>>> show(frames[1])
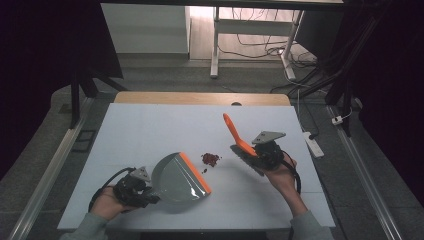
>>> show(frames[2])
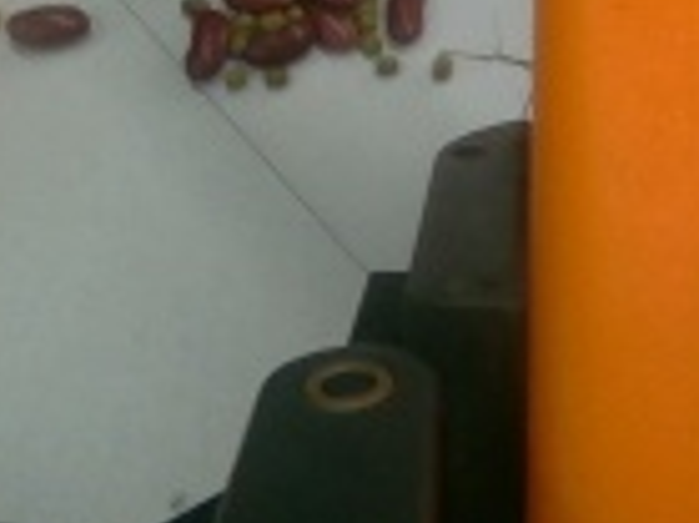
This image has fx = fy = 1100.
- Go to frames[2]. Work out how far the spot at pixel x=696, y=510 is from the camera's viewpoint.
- Its depth is about 0.068 meters.
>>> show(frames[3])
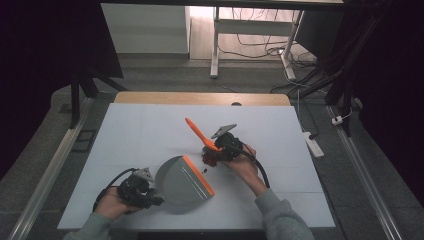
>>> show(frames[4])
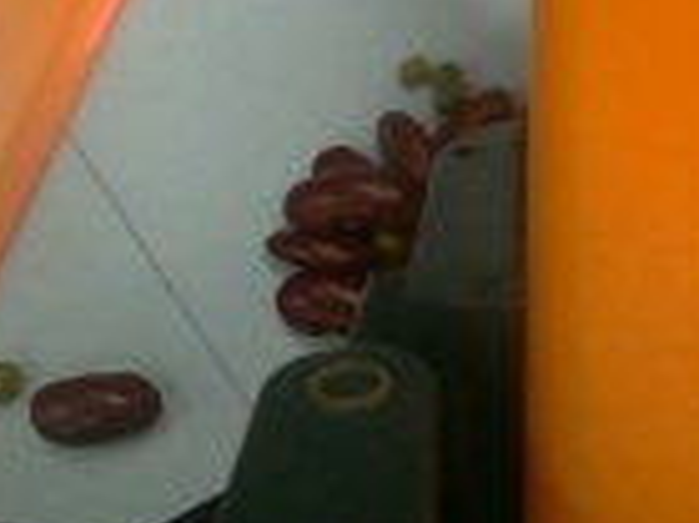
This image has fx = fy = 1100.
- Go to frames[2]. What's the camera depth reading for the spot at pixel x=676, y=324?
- Approximately 0.072 meters.
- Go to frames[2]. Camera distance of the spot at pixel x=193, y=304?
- I'd estimate 0.200 meters.
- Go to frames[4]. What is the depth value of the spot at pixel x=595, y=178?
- It's roughly 0.076 meters from the lens.
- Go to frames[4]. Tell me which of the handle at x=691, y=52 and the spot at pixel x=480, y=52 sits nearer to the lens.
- I'd say the handle at x=691, y=52.
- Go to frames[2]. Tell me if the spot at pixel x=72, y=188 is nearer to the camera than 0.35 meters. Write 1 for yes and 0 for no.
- 1
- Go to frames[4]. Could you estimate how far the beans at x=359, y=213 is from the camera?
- Roughly 0.141 meters from the viewpoint.
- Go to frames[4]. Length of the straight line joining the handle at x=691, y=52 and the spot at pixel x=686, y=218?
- 0.013 meters or so.
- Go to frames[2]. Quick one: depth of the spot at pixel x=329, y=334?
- The camera is 0.195 meters from the spot at pixel x=329, y=334.
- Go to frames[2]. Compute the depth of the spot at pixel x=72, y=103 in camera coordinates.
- I'd say 0.218 meters.
